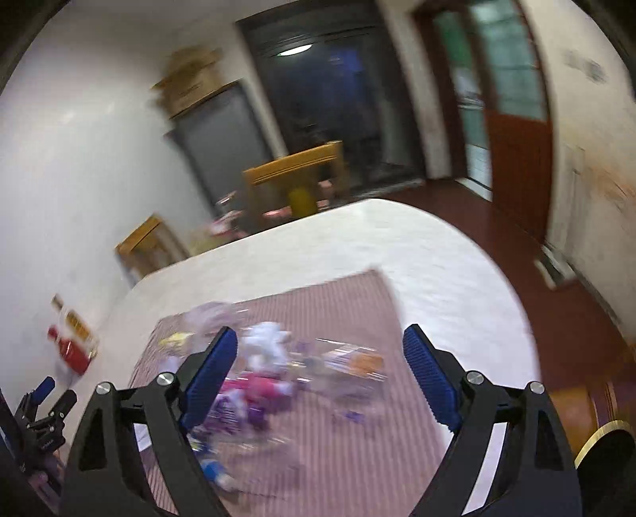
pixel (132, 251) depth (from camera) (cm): 96
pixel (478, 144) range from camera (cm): 317
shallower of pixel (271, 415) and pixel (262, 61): pixel (271, 415)
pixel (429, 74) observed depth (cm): 186
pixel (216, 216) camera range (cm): 206
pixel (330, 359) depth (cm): 34
